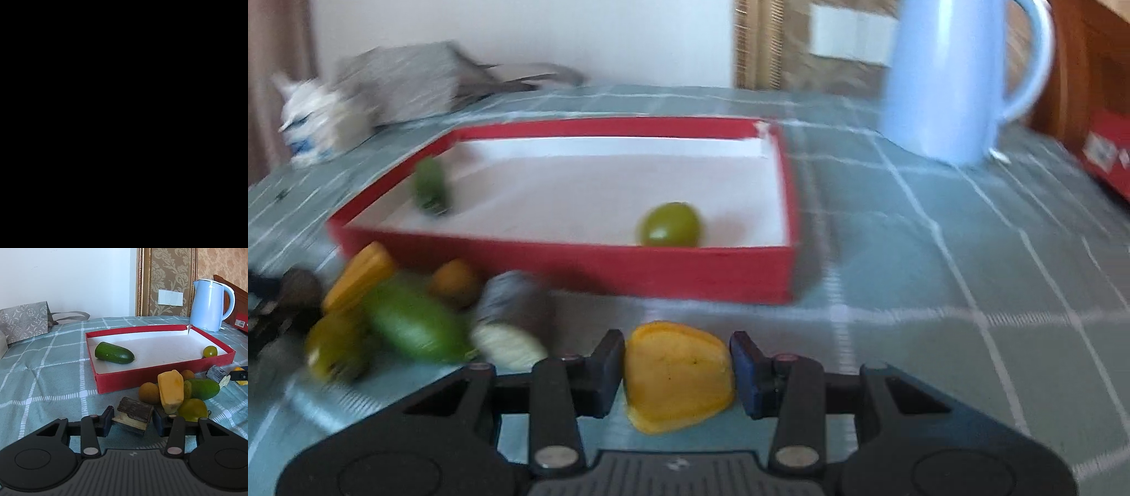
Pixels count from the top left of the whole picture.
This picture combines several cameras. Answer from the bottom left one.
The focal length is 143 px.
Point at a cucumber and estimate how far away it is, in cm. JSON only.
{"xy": [114, 353], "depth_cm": 24.5}
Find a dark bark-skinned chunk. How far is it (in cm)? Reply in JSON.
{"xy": [134, 416], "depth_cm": 12.7}
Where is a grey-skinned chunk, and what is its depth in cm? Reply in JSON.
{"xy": [217, 375], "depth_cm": 19.8}
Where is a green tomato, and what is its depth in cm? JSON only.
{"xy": [209, 351], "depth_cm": 27.4}
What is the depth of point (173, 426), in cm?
8.4
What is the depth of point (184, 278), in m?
0.679
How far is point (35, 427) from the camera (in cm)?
13.8
